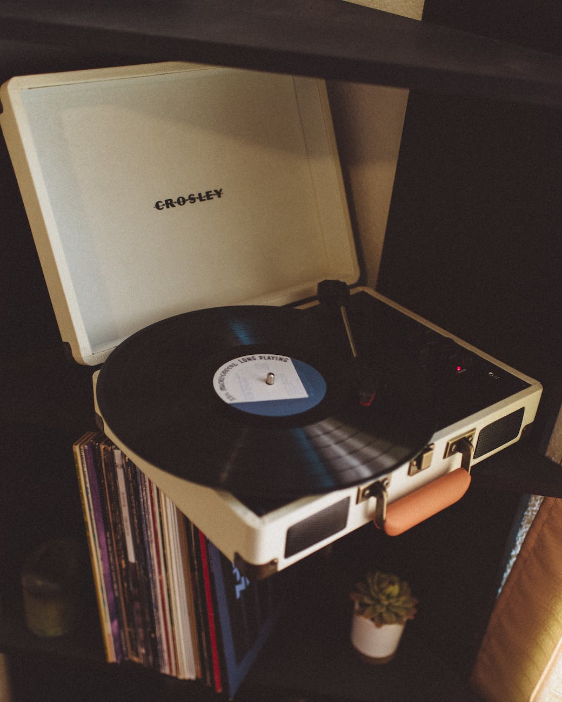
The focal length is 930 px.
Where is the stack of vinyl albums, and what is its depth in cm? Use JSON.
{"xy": [164, 579], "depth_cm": 101.9}
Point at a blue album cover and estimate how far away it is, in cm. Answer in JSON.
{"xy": [241, 615], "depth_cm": 103.7}
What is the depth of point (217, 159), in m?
1.016
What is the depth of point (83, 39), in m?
0.783
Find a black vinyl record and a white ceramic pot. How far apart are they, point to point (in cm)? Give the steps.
Black vinyl record: at (259, 432), depth ≈ 82.6 cm
White ceramic pot: at (375, 639), depth ≈ 110.0 cm
Offset across the image ≈ 29.9 cm
Depth offset = 110.0 - 82.6 = 27.4 cm
Straight-line distance = √(offset across the image² + depth offset²) = √(29.9² + 27.4²) = 40.6 cm
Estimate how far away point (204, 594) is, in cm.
100.9
